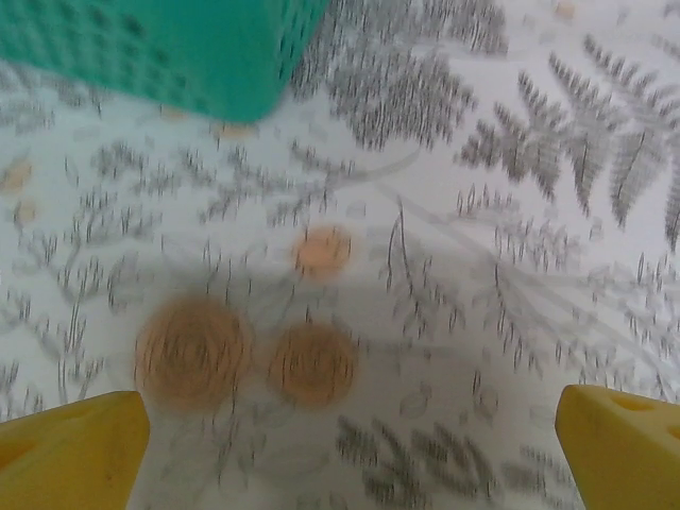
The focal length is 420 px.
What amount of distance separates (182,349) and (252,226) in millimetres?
49

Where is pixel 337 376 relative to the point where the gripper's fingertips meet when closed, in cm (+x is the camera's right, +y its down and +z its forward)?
(-0.4, 0.5, 3.9)

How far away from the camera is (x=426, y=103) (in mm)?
172

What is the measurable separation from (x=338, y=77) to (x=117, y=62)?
85 mm

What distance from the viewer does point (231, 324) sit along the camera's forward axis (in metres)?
0.14

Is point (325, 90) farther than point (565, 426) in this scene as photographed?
Yes

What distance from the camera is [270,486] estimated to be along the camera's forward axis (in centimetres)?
12.2

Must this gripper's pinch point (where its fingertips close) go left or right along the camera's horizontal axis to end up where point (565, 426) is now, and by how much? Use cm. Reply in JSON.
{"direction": "right", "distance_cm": 4.7}

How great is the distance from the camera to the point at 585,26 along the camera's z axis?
0.18 m

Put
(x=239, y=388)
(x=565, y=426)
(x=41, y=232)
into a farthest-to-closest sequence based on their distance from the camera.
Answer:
(x=41, y=232)
(x=239, y=388)
(x=565, y=426)

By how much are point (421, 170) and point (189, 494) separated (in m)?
0.13

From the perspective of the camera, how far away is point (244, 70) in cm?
13.9

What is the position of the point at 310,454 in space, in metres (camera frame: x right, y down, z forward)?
(-0.010, 0.060, 0.125)

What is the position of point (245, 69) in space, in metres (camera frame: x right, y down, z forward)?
(-0.033, -0.063, 0.139)

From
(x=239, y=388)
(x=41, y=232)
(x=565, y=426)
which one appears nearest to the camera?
(x=565, y=426)

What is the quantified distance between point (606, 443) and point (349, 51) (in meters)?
0.17

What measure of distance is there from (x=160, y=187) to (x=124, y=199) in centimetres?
1.4

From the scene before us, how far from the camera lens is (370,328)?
138mm

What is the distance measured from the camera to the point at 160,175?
163 mm

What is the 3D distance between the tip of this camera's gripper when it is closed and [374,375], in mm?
40

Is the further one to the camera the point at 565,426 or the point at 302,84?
the point at 302,84

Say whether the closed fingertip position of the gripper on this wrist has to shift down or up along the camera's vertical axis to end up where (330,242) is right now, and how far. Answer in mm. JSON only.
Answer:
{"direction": "up", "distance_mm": 39}

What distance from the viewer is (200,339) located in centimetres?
13.9

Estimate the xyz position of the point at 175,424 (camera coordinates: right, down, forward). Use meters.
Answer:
(-0.053, 0.053, 0.129)

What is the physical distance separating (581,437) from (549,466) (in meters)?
0.05

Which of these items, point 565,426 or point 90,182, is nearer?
point 565,426

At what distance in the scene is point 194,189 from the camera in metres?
0.16
